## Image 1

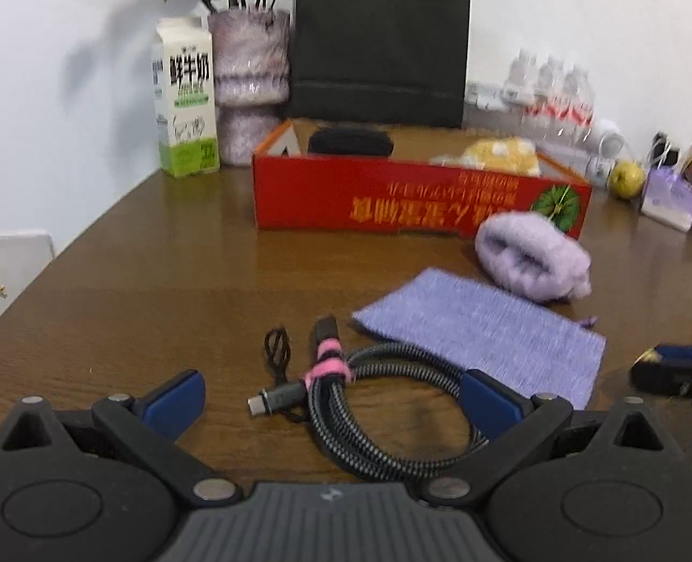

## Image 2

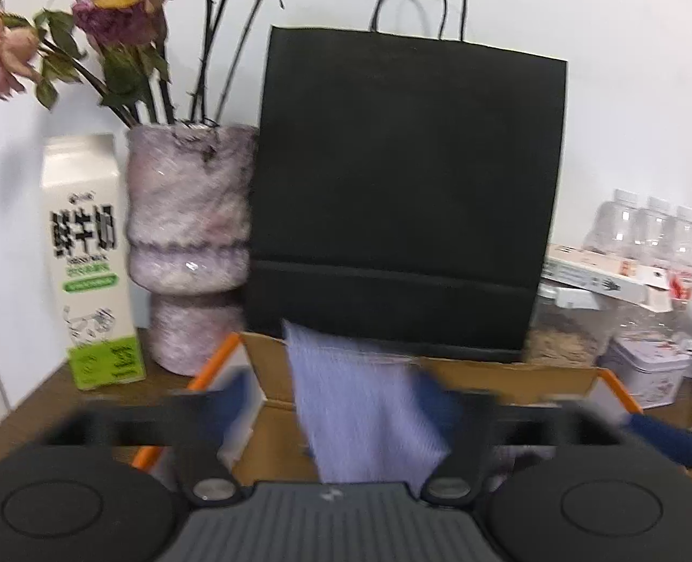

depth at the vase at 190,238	309 millimetres
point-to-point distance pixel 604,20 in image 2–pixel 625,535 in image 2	531 millimetres
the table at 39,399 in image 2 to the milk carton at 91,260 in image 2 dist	150 millimetres
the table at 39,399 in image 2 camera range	285 millimetres
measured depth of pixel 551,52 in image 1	587 millimetres
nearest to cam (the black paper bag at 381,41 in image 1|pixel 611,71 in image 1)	the black paper bag at 381,41 in image 1
